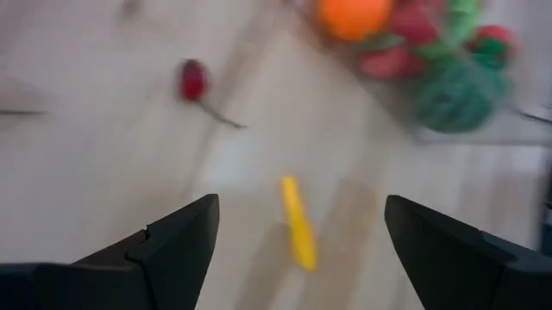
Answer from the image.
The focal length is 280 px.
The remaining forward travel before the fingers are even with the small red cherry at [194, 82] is 2.6 in.
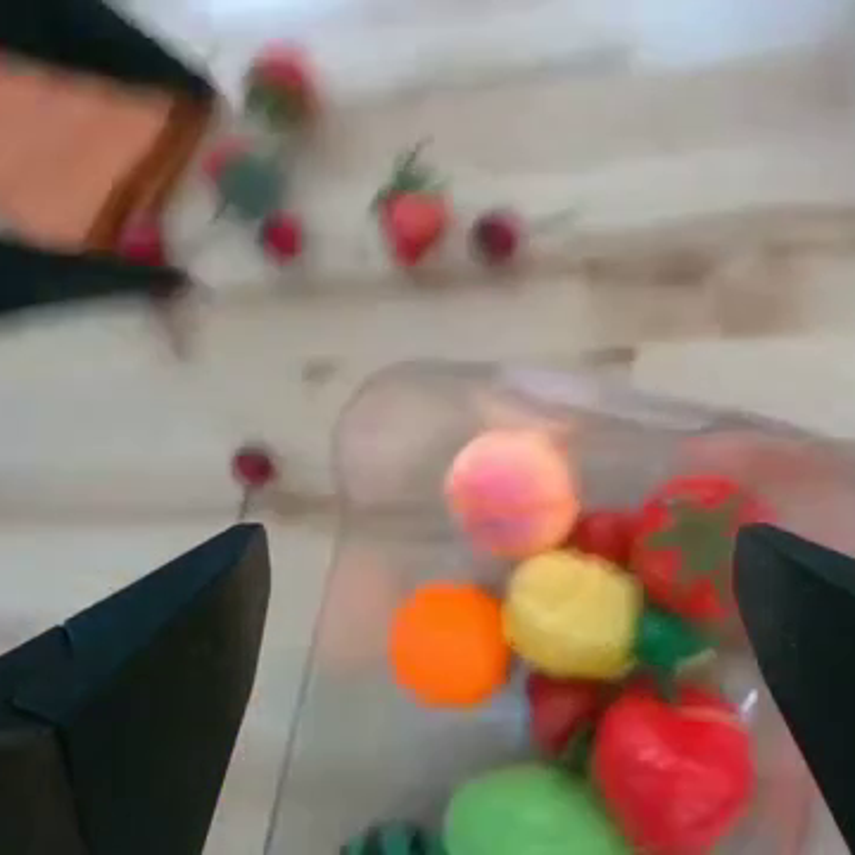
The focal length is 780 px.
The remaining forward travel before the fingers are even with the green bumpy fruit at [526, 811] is 4.9 in.
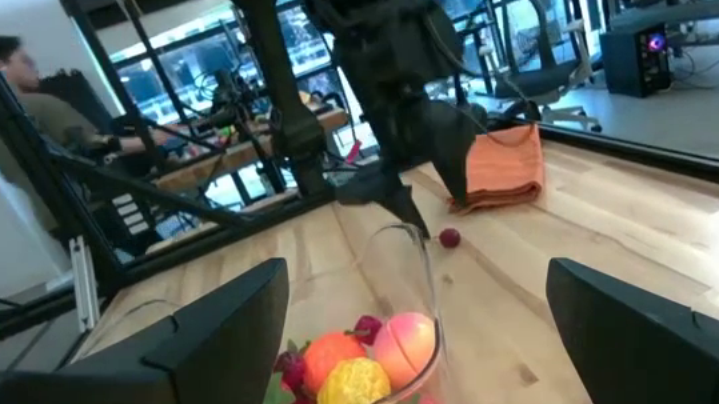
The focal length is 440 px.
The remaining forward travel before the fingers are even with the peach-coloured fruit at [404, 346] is 5.8 in.
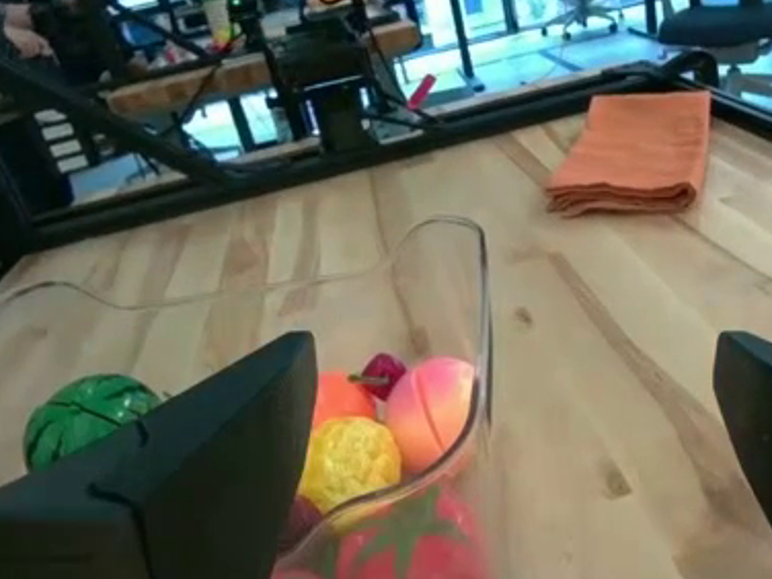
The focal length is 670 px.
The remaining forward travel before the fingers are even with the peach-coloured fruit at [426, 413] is 5.9 in.
